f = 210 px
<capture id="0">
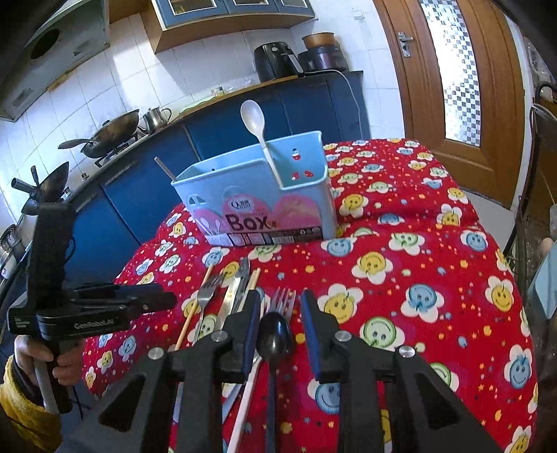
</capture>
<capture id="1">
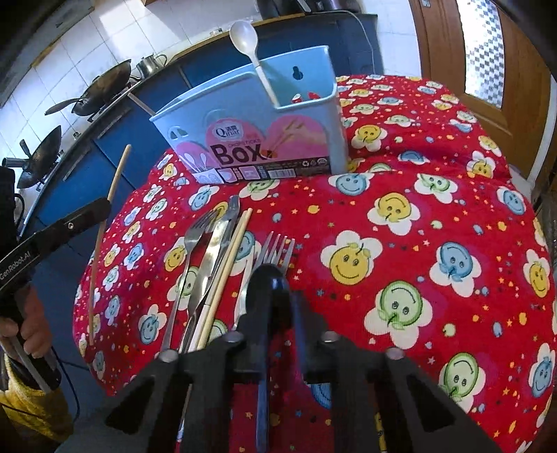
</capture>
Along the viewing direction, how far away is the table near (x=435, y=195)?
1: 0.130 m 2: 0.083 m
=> 1
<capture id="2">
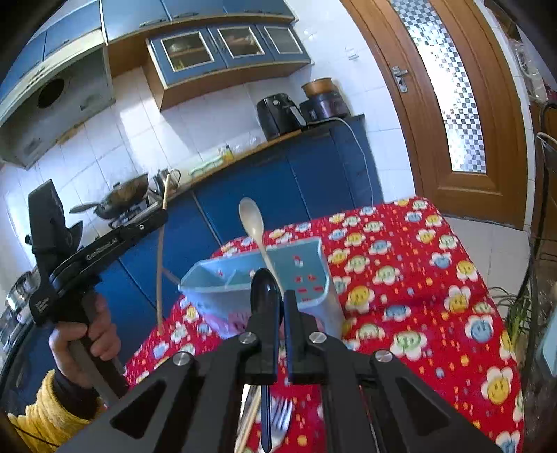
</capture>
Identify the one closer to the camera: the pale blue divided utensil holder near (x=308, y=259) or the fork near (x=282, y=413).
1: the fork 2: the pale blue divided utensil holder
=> 1
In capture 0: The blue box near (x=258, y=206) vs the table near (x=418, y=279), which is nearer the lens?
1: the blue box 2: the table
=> 2
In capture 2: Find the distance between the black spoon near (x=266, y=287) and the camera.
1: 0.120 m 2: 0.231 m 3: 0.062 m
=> 1
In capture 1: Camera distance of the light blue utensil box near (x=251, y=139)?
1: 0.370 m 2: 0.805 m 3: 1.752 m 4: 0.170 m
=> 4
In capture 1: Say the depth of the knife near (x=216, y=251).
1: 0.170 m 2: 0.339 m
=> 1
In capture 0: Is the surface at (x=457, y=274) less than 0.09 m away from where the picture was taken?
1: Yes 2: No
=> 2
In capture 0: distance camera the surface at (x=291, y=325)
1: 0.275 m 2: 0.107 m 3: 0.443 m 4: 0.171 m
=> 4
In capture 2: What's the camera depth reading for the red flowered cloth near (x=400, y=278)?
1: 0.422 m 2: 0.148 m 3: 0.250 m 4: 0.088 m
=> 3
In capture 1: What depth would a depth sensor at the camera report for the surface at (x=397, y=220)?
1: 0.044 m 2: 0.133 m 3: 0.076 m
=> 2
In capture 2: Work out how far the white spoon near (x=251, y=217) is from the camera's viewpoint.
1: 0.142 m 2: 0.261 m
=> 2
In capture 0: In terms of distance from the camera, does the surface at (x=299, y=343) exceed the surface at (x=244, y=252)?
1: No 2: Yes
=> 1
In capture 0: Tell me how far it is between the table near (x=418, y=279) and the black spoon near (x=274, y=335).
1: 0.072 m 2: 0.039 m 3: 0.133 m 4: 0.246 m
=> 3
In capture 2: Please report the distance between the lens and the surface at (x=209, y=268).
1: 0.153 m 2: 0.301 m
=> 2
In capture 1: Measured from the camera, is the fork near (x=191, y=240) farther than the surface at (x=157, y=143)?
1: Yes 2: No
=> 2
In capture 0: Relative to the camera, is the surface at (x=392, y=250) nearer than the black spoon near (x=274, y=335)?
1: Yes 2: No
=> 2
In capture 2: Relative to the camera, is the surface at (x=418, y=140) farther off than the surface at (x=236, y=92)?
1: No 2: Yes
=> 1
